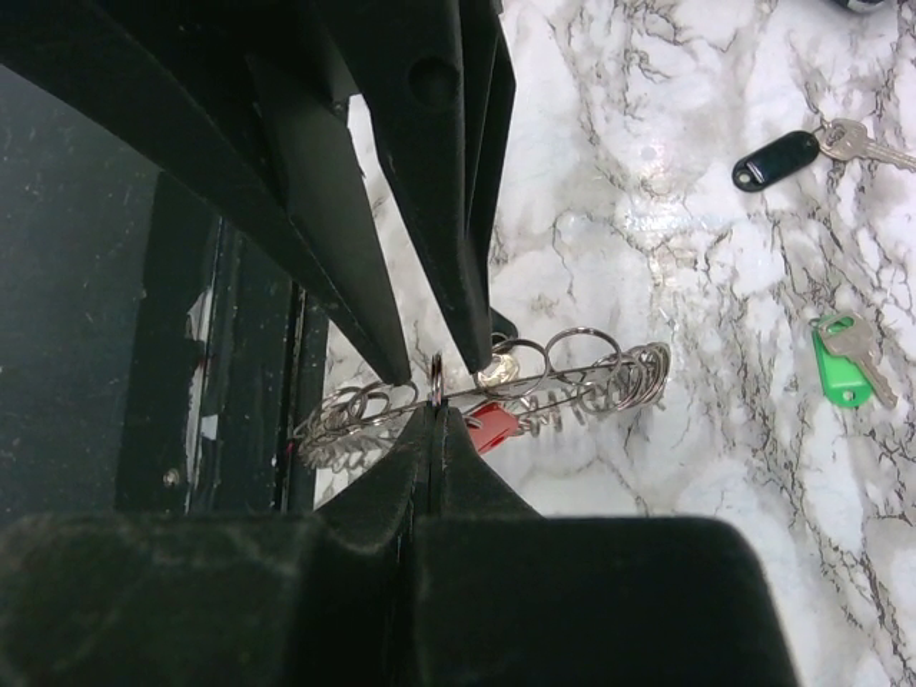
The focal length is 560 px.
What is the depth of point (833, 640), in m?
0.273
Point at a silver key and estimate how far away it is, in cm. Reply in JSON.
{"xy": [850, 342], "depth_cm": 29.3}
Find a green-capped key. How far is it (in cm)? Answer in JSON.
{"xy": [848, 390], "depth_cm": 29.1}
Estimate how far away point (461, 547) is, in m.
0.033
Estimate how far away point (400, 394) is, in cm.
34.9
